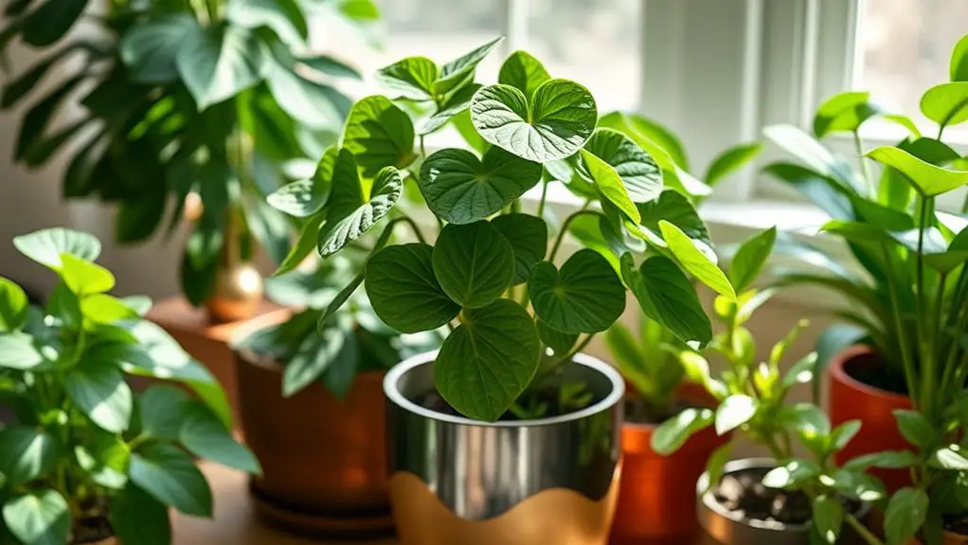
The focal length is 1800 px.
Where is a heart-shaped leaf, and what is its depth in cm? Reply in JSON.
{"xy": [475, 183], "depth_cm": 125.5}
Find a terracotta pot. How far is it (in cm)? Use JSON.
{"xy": [315, 451], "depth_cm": 161.7}
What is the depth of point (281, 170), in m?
1.819
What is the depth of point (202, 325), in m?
1.942
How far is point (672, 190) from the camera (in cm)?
134.6
